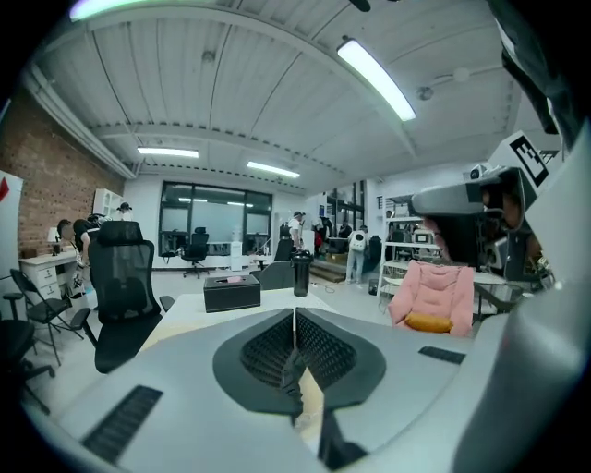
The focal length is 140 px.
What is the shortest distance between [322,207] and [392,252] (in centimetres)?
374.0

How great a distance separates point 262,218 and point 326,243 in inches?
103.69

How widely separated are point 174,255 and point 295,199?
14.560 feet

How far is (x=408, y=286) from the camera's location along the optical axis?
3.409 ft

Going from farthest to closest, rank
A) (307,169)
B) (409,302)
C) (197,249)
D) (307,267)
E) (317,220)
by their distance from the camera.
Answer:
(317,220), (307,169), (197,249), (409,302), (307,267)

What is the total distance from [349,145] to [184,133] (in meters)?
3.083

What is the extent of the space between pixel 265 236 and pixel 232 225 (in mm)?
1193

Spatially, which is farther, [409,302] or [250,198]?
[250,198]

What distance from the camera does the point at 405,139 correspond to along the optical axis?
1.640 metres

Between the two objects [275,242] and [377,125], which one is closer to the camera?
[377,125]

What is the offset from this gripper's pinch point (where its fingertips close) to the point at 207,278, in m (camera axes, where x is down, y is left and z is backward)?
(0.106, 0.360, -0.383)

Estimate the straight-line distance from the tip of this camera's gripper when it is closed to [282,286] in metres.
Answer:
1.386

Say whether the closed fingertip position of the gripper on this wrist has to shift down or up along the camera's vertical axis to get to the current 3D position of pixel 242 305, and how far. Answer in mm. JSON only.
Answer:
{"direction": "down", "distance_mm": 195}

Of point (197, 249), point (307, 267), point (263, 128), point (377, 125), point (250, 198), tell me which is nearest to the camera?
point (307, 267)

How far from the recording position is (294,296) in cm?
62.2

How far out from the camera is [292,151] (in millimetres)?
2803

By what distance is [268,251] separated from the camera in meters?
4.784

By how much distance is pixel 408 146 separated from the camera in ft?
5.915

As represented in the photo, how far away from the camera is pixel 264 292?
64.4 centimetres

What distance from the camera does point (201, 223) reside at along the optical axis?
3.696 m

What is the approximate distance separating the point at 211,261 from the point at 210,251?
332mm

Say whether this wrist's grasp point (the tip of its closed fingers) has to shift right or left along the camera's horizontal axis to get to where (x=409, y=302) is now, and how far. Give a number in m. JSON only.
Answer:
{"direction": "right", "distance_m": 0.971}

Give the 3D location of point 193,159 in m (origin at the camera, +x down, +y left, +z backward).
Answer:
(-2.011, 2.588, -2.803)

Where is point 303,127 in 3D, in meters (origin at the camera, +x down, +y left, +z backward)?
(-1.906, -0.131, -2.015)

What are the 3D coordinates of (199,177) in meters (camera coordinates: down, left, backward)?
(-1.784, 2.832, -3.441)

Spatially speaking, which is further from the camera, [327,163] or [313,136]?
[327,163]

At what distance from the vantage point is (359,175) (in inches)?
143.16
